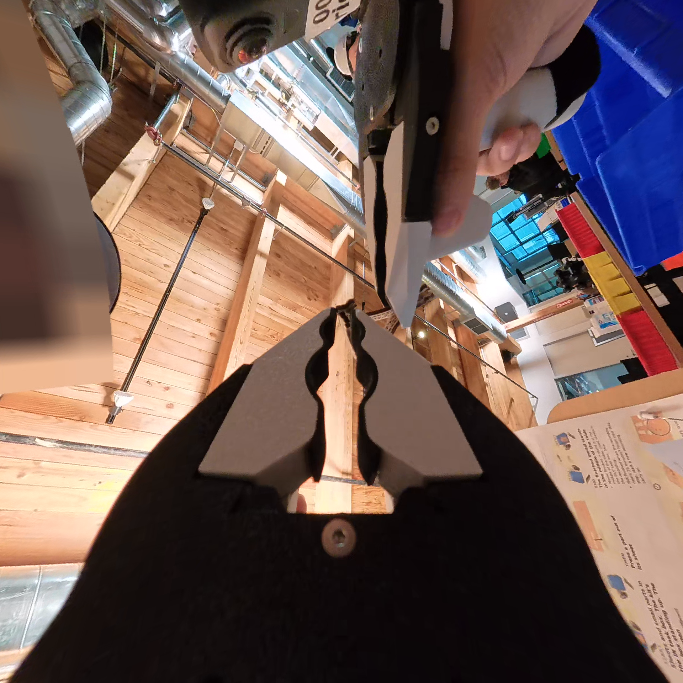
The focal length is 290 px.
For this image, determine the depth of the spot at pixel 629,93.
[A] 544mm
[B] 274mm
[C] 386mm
C
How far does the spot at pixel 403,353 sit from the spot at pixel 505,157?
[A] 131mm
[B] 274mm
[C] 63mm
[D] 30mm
A
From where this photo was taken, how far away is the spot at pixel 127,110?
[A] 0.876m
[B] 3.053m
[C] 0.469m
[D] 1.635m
B
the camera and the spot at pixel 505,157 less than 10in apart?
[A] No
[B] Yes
B
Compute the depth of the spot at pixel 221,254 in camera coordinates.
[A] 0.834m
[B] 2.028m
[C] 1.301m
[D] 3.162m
D
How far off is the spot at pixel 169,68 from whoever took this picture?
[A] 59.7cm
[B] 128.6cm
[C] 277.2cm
C
